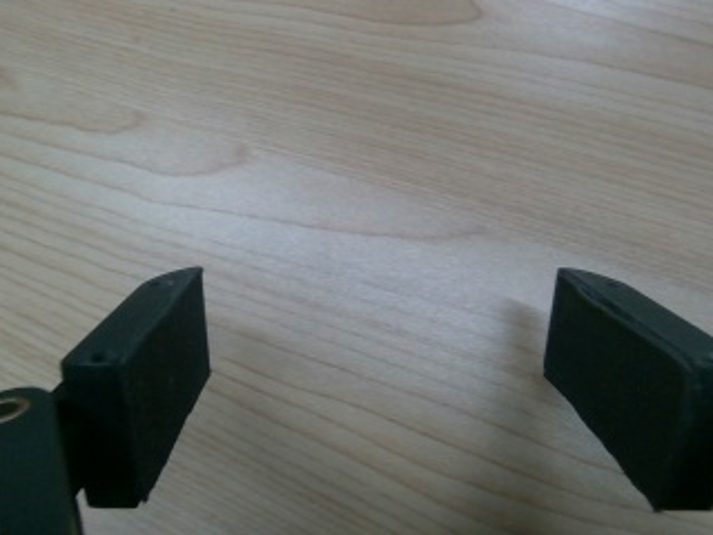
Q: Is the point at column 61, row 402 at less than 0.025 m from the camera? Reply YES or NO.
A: NO
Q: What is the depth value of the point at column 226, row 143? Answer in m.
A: around 0.131 m
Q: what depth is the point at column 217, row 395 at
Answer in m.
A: around 0.114 m
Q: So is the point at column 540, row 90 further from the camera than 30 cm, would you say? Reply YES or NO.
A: NO
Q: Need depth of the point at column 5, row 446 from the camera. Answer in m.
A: around 0.053 m
